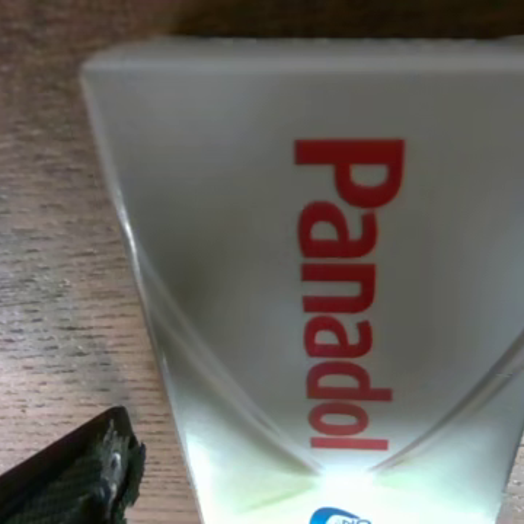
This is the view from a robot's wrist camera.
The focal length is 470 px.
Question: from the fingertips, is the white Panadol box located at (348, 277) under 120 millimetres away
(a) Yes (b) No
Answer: (a)

